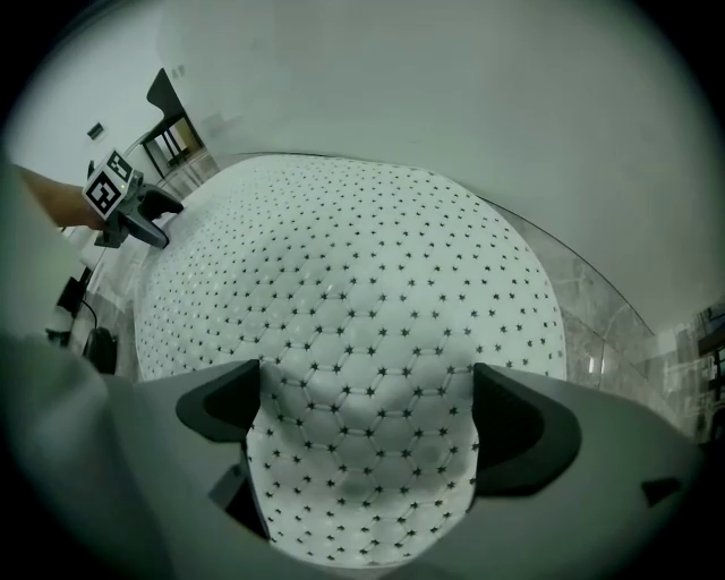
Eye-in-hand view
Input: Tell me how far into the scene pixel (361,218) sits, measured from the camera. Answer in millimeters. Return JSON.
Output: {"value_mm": 132}
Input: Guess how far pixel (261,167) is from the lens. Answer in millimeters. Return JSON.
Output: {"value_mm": 203}
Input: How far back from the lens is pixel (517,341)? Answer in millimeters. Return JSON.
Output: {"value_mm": 88}
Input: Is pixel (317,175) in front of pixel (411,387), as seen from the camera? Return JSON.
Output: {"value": false}
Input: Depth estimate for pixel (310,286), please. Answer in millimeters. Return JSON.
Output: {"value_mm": 115}
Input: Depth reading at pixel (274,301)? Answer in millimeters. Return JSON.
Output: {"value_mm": 113}
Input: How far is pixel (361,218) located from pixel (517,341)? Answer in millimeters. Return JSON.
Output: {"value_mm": 144}
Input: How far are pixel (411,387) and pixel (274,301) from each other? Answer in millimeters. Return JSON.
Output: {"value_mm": 104}
